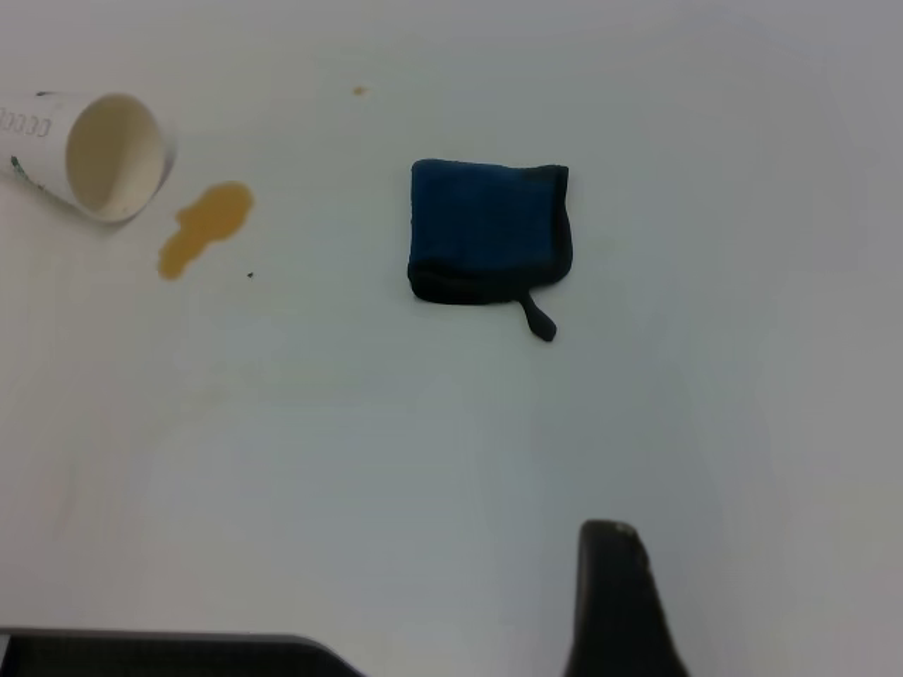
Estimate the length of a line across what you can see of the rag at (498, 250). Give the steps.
Physical span ≈ 10.9 cm
Opposite edges: (411, 246), (571, 254)
Apparent span = √((571 − 411)² + (254 − 246)²) = 160 px
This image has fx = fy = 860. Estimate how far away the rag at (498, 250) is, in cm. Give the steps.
Depth = focal length × physical span / apparent span = 860 × 10.9 / 160 = 58.6 cm
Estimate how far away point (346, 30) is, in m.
0.729
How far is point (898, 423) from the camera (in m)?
0.514
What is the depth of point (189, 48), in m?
0.726
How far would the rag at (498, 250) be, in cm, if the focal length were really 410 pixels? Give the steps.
Depth = focal length × physical span / apparent span = 410 × 10.9 / 160 = 27.9 cm
